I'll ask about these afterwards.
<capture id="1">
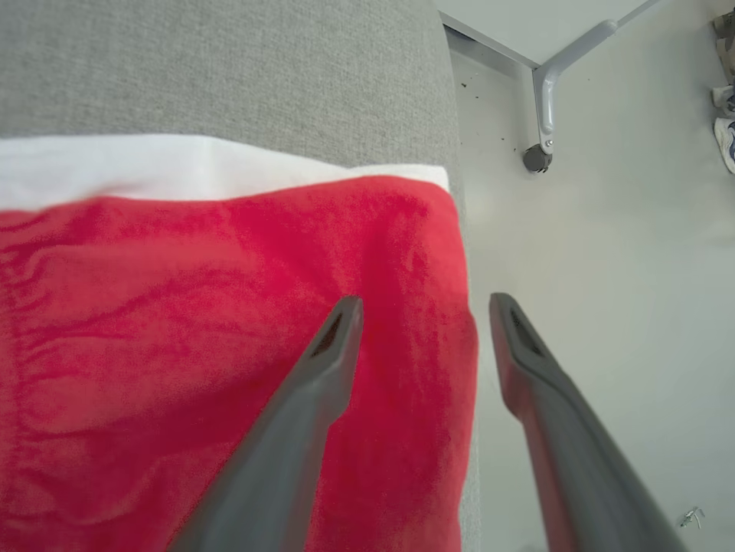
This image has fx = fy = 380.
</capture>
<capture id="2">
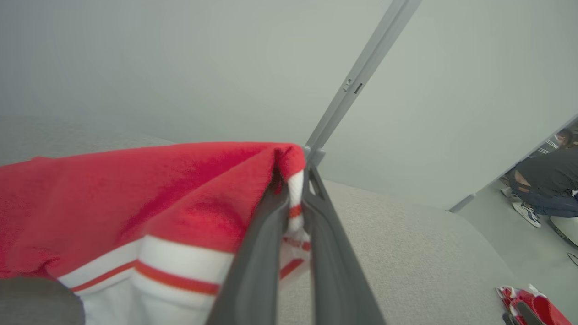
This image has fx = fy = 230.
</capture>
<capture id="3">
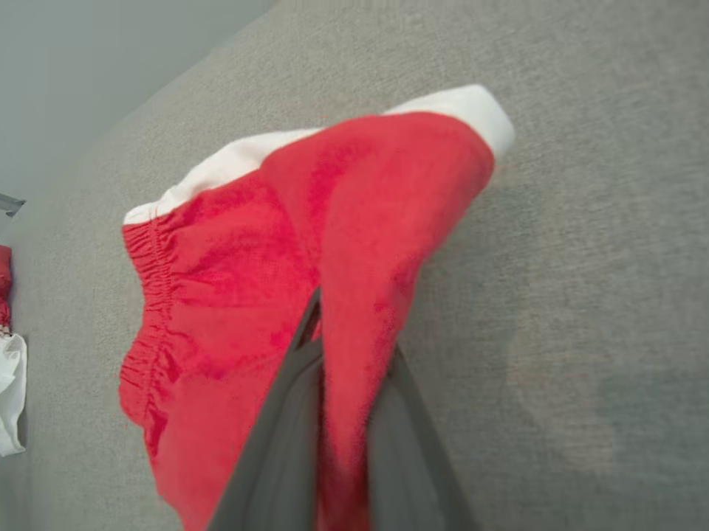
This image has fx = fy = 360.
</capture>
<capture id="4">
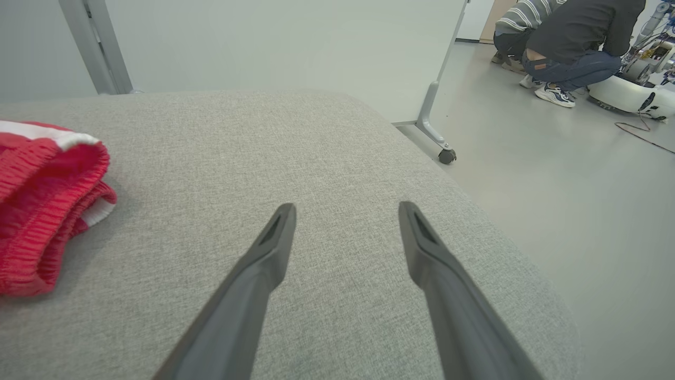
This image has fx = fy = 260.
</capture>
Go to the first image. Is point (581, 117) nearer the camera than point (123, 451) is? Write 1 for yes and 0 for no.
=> 0
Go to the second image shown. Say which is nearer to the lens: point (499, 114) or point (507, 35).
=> Point (507, 35)
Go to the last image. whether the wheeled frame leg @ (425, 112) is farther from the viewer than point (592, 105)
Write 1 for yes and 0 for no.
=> 0
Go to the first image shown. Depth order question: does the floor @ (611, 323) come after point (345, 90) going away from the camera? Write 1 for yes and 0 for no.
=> 1
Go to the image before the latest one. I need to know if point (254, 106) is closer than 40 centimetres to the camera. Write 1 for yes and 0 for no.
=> 1
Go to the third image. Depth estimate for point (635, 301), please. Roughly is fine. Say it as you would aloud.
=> Twelve centimetres
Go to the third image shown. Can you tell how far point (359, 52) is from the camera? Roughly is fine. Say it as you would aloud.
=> Twenty-one centimetres
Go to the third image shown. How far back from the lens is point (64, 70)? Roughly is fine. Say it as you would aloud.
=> Sixty-one centimetres
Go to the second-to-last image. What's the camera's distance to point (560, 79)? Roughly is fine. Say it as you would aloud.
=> Fifteen centimetres
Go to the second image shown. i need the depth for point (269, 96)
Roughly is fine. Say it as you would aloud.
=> Sixty-three centimetres
